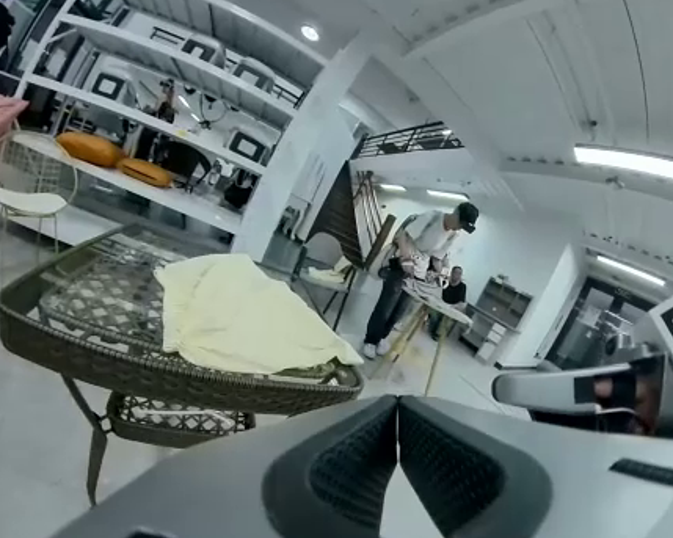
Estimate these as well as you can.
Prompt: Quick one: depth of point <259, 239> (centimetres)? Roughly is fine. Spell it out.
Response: Two hundred seven centimetres.

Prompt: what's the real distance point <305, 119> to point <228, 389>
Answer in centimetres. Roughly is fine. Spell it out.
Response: Two hundred six centimetres.

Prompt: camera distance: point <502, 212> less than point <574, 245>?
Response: Nope.

